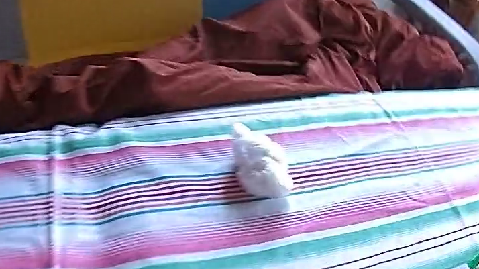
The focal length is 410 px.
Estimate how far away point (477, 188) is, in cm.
34.4
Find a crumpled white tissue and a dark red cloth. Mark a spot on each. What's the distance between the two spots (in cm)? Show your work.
Crumpled white tissue: pixel (261, 162), depth ≈ 30.9 cm
Dark red cloth: pixel (188, 68), depth ≈ 40.6 cm
Gap in the image plane ≈ 11.6 cm
Depth gap = 40.6 - 30.9 = 9.7 cm
Total distance = √(gap in the image plane² + depth gap²) = √(11.6² + 9.7²) = 15.1 cm
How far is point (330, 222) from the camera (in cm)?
31.2
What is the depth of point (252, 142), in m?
0.313
